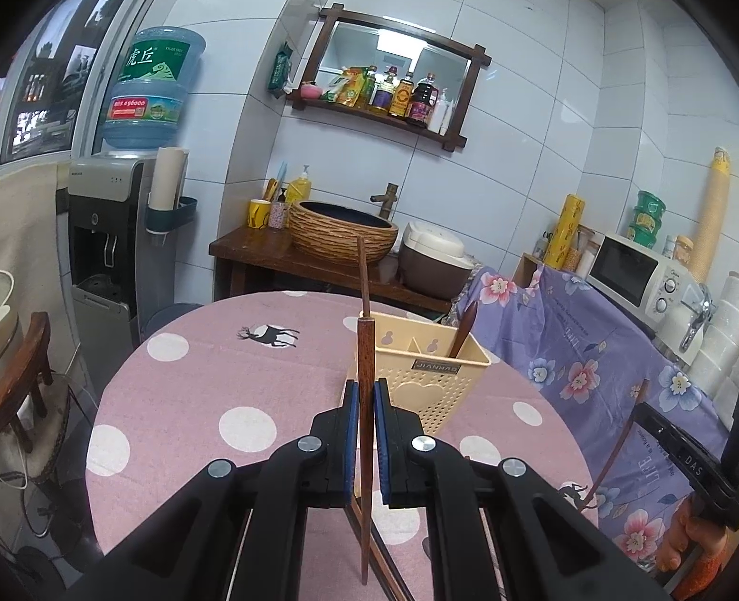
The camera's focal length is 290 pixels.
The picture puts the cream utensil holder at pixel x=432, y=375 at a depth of 286 mm.
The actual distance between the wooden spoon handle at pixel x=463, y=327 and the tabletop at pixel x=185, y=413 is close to 359 mm.
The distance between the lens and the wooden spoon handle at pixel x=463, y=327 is 341 mm.
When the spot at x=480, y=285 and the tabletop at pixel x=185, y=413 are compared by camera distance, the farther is the spot at x=480, y=285.
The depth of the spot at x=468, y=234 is 1309 mm.
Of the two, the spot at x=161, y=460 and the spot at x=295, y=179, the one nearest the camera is the spot at x=161, y=460.
